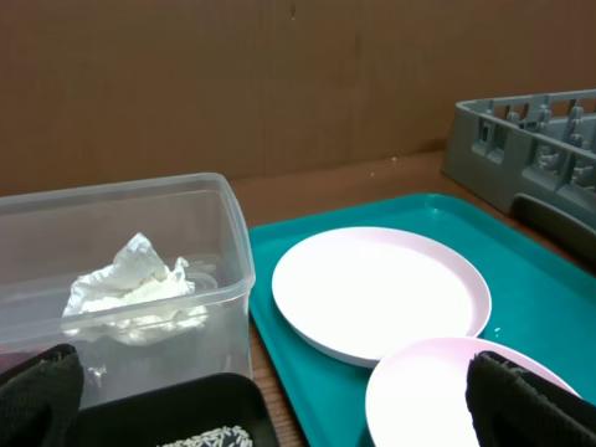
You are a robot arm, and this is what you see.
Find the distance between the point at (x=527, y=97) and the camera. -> Depth: 60.1 cm.
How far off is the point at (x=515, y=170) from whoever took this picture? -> About 48.3 cm.
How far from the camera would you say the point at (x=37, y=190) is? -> About 52.8 cm.
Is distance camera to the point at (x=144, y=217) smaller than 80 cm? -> Yes.
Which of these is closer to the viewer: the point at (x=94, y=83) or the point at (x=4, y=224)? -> I'd say the point at (x=4, y=224).
